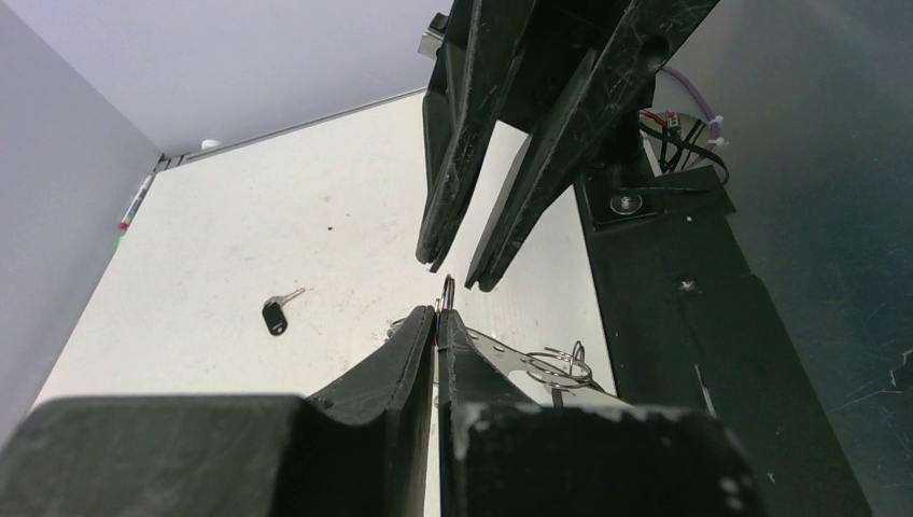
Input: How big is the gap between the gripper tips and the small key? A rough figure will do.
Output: The fingertips are 438 mm from the small key.
